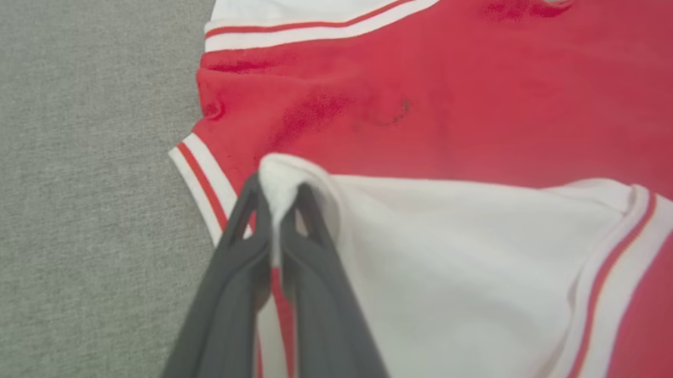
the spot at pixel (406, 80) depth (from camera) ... 21.7 cm
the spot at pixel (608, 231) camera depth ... 18.4 cm
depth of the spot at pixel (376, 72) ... 21.6 cm
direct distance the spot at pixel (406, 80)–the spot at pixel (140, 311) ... 16.3 cm
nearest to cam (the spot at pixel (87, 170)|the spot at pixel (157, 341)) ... the spot at pixel (157, 341)
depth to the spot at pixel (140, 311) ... 14.4 cm
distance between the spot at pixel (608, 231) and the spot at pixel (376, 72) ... 12.4 cm
